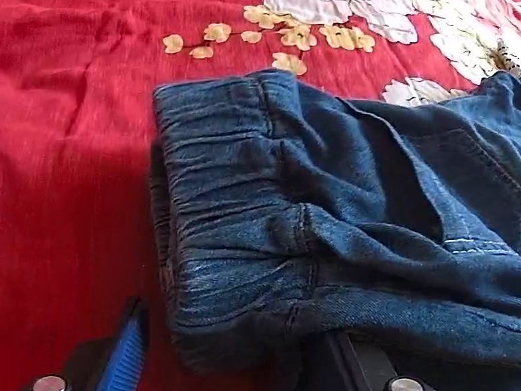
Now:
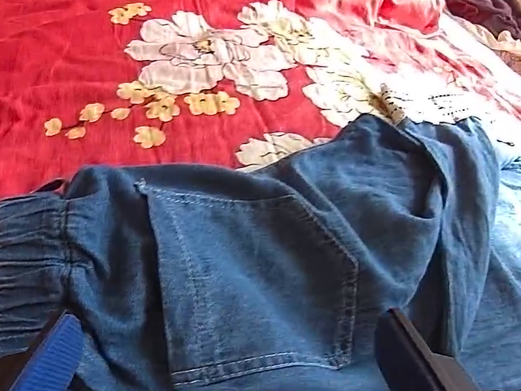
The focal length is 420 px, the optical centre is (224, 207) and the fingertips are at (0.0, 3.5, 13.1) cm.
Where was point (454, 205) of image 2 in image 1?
out of view
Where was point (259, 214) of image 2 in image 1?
[425, 150]
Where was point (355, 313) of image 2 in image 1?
out of view
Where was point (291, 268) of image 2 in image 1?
[463, 208]
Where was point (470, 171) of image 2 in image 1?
out of view
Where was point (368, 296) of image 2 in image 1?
out of view
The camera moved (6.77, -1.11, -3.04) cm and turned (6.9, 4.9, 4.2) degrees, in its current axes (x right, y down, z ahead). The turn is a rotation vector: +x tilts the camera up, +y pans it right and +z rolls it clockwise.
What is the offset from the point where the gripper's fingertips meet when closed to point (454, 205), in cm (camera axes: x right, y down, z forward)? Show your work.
In image 1: out of view, so can't triangulate
Depth ≈ 27.6 cm
Right of the camera ≈ 16.8 cm
Down from the camera ≈ -0.2 cm
Offset = (right, down, depth) - fingertips = (16.8, -0.2, 27.6) - (0.0, 3.5, 13.1) = (16.8, -3.7, 14.5) cm
Between the fingers? no
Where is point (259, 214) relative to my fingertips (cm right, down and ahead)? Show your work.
In image 1: (425, 150)
Lens distortion: too large to triangulate
Depth ≈ 23.9 cm
Right of the camera = (x - centre x) * depth / focal length = (259 - 224) * 23.9 / 420 = 2.0 cm
Down from the camera = (y - centre y) * depth / focal length = (214 - 207) * 23.9 / 420 = 0.4 cm
Offset = (right, down, depth) - fingertips = (2.0, 0.4, 23.9) - (0.0, 3.5, 13.1) = (2.0, -3.1, 10.8) cm
Between the fingers? no
